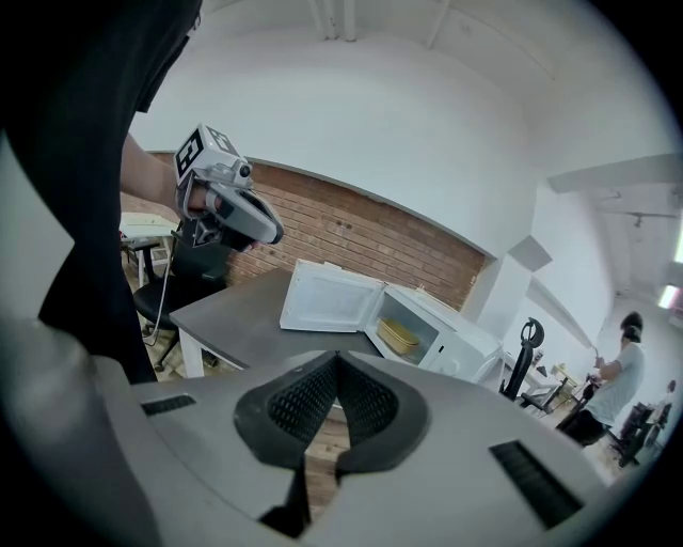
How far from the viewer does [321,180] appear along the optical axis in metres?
0.992

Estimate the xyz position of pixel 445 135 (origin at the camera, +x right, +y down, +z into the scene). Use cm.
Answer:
(67.6, -89.5, 75.7)

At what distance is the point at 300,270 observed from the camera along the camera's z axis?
48.1 cm

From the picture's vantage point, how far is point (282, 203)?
3.411 ft

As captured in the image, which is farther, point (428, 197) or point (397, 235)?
point (397, 235)

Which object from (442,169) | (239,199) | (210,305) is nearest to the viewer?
(239,199)

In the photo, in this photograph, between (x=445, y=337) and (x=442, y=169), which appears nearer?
(x=445, y=337)

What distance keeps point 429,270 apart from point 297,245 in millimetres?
951

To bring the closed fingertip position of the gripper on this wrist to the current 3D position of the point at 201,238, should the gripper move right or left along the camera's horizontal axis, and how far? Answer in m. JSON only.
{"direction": "left", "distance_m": 0.194}

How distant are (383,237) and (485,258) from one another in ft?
2.778

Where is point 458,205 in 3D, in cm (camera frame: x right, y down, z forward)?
(73.0, -41.6, 84.6)

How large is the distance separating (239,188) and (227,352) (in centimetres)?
39.2

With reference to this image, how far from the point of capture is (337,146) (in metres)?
0.835

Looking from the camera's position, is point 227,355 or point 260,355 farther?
point 260,355

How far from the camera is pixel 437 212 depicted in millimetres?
866

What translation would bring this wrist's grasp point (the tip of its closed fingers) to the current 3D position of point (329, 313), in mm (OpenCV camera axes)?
(-41, 102, 480)

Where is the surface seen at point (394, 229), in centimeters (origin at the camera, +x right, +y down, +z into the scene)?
(34.7, -28.5, 103.1)

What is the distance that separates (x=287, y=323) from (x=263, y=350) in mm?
130

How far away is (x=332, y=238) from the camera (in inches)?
42.12

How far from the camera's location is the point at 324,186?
1.001m

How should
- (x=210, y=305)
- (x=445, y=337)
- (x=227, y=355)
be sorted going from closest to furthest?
1. (x=227, y=355)
2. (x=445, y=337)
3. (x=210, y=305)

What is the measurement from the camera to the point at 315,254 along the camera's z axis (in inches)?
43.13

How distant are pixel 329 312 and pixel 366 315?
174mm

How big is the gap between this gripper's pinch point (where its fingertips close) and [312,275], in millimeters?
409

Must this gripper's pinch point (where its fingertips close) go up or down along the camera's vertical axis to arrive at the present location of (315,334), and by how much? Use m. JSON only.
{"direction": "down", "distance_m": 0.175}

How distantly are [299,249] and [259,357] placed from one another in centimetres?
82.0

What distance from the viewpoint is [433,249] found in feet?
3.394
